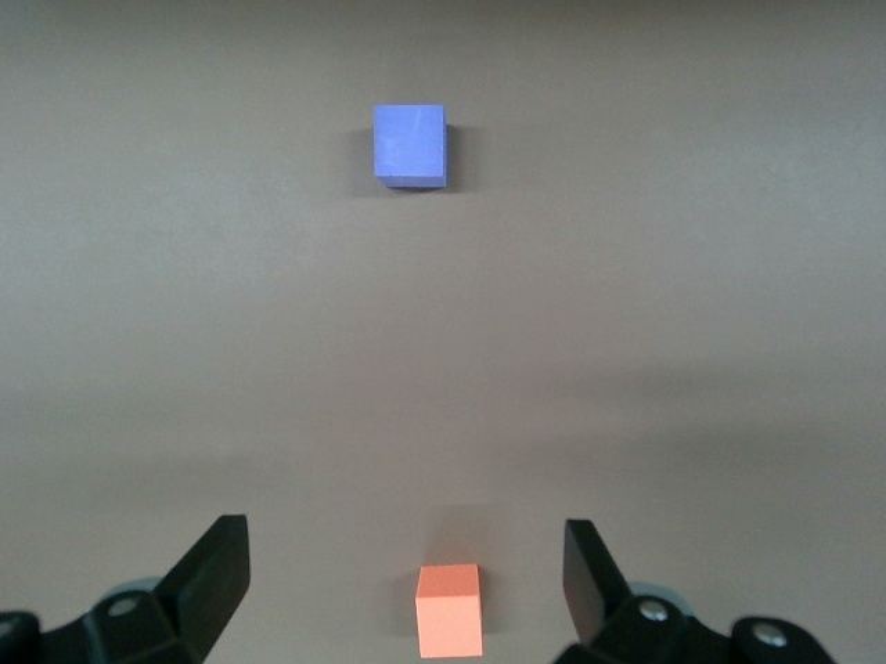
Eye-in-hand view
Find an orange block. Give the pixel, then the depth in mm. (451, 610), 510 mm
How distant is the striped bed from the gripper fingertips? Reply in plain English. No striped bed in view, so I can't say.
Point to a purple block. (411, 144)
